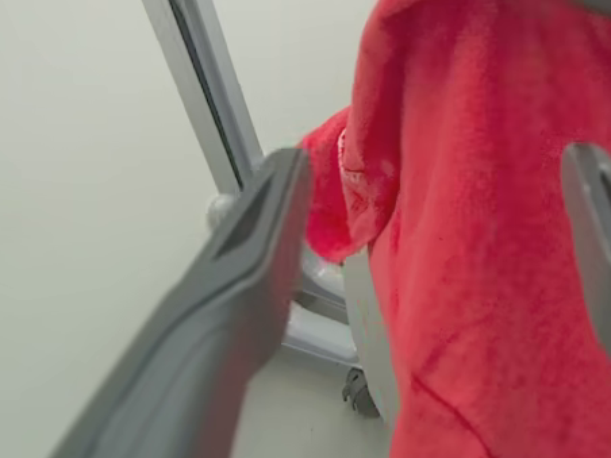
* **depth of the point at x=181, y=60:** 693 mm
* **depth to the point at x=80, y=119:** 635 mm
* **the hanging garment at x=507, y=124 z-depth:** 150 mm
